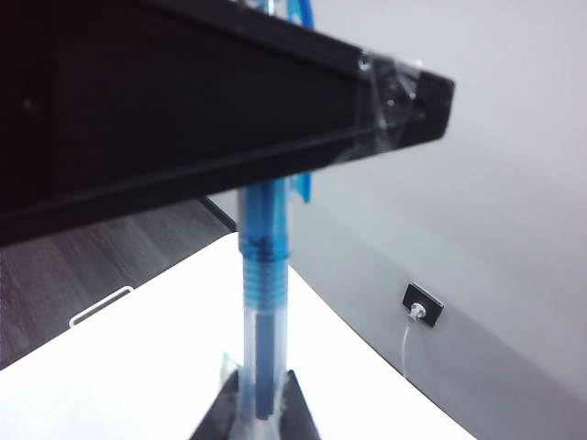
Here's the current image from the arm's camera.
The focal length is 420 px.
[request] How distant is the surface at (x=455, y=357) from the surface at (x=293, y=55)? No need to be exact.
[reply] ~38 in
[request] Distance of the surface at (x=386, y=411) from the lens? No need to be exact.
[reply] Its depth is about 18 in.
[request] The surface at (x=329, y=100) is how far from the camera? No need to be exact.
[reply] Estimated at 3 in.
